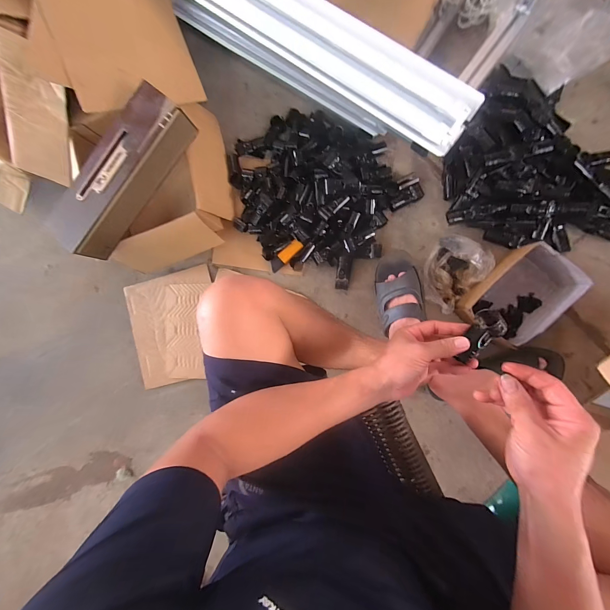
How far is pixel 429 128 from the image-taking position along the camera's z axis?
51.9cm

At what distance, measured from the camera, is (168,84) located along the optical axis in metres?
0.67

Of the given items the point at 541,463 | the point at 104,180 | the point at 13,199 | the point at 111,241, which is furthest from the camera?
the point at 13,199

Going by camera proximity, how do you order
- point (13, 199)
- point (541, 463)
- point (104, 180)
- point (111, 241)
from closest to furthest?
point (541, 463) → point (104, 180) → point (111, 241) → point (13, 199)

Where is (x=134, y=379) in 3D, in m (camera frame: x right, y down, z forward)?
(-0.518, 0.225, 0.842)

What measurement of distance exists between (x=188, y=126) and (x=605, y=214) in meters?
0.94

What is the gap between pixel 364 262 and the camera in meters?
0.69

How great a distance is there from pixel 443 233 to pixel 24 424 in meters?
1.40

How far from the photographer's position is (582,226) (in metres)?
0.62

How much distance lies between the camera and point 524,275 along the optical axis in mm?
644

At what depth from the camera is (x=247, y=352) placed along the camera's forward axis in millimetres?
390

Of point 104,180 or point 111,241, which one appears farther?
point 111,241

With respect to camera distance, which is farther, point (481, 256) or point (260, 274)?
point (260, 274)

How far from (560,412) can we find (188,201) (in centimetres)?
90.1

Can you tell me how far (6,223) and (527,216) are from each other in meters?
1.40

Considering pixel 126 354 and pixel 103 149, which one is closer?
pixel 103 149

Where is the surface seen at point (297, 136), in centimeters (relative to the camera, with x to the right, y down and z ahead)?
(-2.0, -43.9, 72.3)

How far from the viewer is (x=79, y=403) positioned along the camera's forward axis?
89.6cm

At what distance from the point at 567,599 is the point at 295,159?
0.81 meters

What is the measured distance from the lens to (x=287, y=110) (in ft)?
2.44

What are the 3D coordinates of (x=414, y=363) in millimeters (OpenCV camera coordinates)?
(145, 77, 367)

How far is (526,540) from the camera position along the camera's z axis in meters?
0.31

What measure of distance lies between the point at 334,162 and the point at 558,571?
2.385 feet
